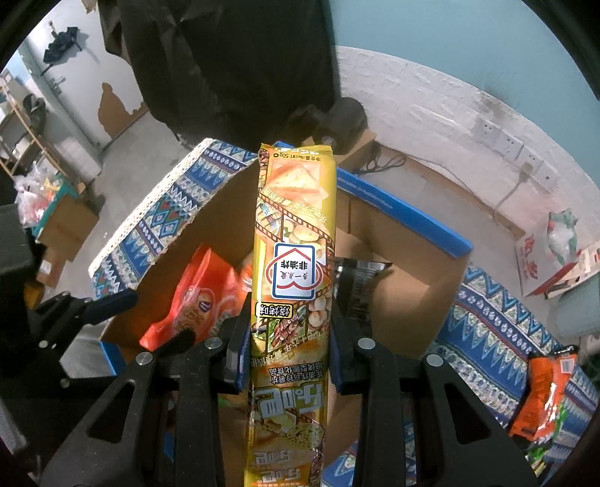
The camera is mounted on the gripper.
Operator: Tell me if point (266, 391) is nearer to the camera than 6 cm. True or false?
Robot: False.
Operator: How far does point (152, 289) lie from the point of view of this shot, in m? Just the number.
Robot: 0.208
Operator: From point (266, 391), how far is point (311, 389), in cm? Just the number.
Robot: 1.9
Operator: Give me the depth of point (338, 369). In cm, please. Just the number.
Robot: 6.8
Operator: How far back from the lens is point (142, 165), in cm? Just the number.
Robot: 122.0
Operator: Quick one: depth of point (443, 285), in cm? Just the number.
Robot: 17.8
